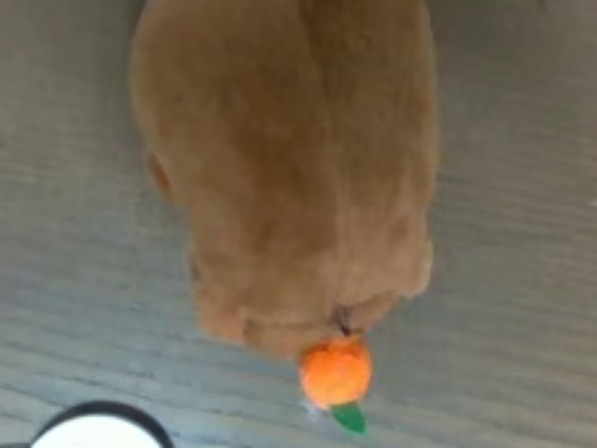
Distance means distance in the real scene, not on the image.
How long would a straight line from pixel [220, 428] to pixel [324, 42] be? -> 14.0 cm
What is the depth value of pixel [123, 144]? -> 28.0 cm
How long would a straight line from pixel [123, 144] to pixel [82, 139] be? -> 1.3 cm
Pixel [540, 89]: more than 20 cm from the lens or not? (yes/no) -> yes
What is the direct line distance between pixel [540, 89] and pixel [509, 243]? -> 5.4 cm
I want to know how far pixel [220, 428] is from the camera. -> 27.9 cm
